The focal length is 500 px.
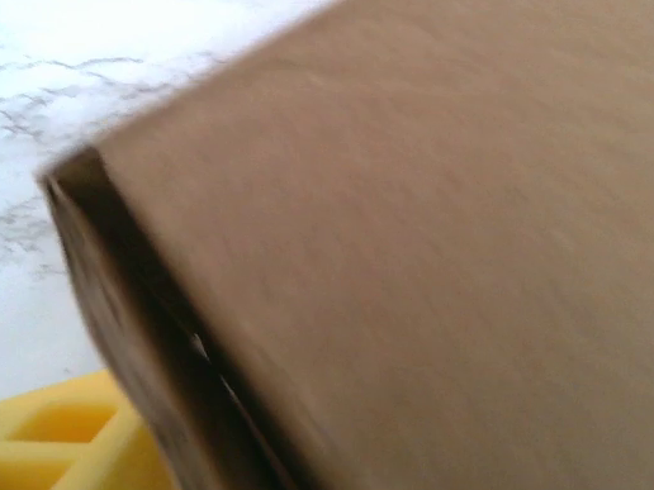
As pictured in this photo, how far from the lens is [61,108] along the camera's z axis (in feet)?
0.764

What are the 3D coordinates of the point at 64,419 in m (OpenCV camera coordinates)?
(-0.038, 0.025, 0.071)

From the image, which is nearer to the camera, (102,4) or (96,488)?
(96,488)

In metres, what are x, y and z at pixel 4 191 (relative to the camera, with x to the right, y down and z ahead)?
(-0.144, -0.024, 0.213)

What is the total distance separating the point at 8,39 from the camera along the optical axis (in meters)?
0.248

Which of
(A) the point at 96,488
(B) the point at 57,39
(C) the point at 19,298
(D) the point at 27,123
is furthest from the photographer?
(B) the point at 57,39

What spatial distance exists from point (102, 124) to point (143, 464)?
0.672 feet

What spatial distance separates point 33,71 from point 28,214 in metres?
0.083

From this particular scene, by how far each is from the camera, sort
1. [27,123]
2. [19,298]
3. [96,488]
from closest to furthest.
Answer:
[96,488]
[19,298]
[27,123]

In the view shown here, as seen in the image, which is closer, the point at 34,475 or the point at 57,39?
the point at 34,475

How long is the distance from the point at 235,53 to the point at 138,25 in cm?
5.5

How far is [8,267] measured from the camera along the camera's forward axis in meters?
0.200

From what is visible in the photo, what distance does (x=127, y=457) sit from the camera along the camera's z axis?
62 mm

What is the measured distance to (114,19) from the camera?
25.8 cm

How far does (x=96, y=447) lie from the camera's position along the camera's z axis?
0.210 feet

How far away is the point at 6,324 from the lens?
19.1cm

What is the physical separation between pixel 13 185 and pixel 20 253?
0.035m

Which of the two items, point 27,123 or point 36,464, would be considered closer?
point 36,464

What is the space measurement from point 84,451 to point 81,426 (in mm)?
14

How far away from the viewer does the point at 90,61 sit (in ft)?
0.807

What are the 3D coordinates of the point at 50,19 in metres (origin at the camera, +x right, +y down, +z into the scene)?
(-0.150, -0.122, 0.256)

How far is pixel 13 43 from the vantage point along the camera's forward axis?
247mm

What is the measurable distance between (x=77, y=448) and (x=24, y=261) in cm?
17.0
